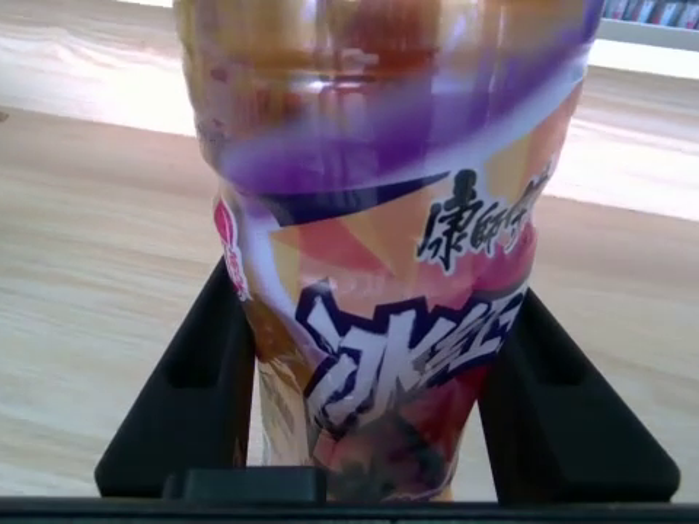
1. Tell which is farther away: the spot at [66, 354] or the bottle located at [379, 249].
spot at [66, 354]
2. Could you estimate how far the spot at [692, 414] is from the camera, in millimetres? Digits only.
294
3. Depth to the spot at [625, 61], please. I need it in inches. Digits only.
13.5
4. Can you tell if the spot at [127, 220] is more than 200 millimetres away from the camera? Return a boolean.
True
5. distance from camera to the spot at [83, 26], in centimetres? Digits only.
46.9
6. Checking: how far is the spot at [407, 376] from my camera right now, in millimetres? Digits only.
81
